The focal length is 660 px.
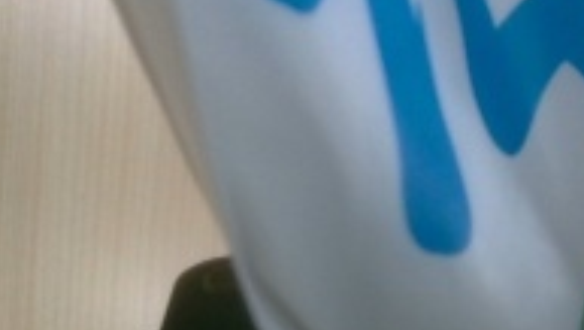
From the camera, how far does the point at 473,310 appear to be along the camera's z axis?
0.06 meters

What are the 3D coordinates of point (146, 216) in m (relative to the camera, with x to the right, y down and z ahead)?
(-0.065, 0.023, 0.318)

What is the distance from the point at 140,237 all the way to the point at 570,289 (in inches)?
10.63

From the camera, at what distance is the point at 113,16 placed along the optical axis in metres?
0.27

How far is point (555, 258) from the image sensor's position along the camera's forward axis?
2.50 inches

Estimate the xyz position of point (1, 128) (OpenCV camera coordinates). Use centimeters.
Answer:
(-8.7, -1.1, 21.2)

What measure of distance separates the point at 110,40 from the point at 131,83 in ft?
0.08

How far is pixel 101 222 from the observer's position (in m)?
0.28

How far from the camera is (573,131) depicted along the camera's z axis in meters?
0.06

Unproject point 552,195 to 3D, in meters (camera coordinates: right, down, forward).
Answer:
(0.025, 0.003, 0.062)

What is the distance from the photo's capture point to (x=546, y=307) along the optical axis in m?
0.07

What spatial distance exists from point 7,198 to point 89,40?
6.6cm

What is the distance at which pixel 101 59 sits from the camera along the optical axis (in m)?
0.26

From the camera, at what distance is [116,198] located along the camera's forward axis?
0.29m

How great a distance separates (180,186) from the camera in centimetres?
35.2

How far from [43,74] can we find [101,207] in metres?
0.07
